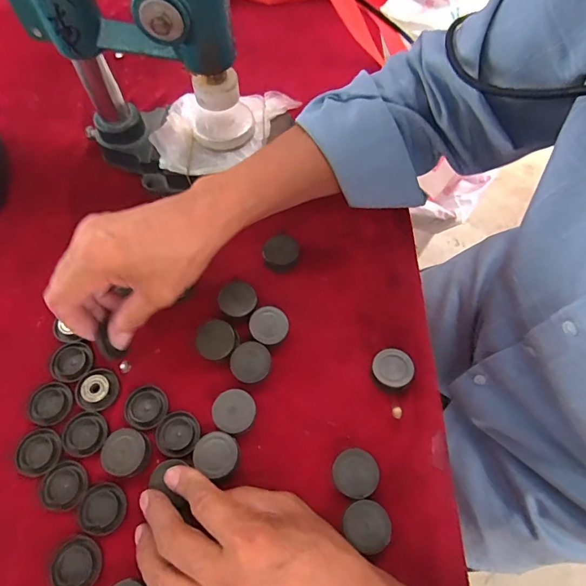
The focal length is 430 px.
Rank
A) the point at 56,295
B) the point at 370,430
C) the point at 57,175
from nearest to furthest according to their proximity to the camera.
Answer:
the point at 56,295
the point at 370,430
the point at 57,175

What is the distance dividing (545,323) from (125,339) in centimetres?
32.5

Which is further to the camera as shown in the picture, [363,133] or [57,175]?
[57,175]

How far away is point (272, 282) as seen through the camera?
39.4 centimetres

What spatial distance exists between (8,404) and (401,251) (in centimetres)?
36.5

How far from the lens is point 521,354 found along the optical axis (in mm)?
397

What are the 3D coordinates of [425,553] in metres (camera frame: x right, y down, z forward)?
(0.092, 0.181, 0.298)

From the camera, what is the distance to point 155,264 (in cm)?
29.1

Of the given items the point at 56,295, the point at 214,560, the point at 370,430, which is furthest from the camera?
the point at 370,430

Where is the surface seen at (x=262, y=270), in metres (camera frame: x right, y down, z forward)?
(-0.028, -0.021, 0.397)

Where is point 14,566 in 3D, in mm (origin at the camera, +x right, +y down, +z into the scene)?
(-192, 188, 296)

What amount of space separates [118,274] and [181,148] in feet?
0.601

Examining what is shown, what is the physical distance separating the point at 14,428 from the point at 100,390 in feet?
0.241

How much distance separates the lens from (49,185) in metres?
0.435

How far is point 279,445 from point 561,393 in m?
0.224

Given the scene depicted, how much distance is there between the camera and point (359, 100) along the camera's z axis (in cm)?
33.9

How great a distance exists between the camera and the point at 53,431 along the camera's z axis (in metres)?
0.331

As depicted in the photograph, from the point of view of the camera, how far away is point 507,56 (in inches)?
11.47

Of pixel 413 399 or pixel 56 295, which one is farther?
pixel 413 399

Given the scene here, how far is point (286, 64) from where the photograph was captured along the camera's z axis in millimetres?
561

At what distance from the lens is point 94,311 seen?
33.4cm

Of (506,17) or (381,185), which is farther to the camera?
(381,185)

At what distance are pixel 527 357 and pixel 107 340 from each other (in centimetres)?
36.1
